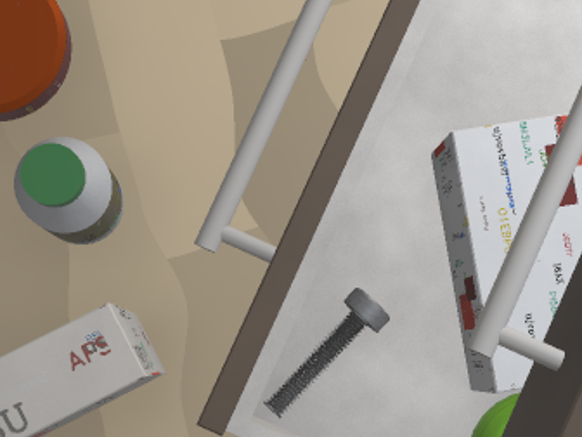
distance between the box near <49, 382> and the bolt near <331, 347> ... 13.3 cm
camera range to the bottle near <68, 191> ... 73.6 cm
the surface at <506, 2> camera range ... 75.3 cm
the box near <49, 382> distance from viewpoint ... 69.1 cm
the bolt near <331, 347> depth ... 71.9 cm
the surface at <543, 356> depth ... 56.2 cm
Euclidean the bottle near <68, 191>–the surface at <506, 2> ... 23.6 cm
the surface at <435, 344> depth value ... 73.6 cm
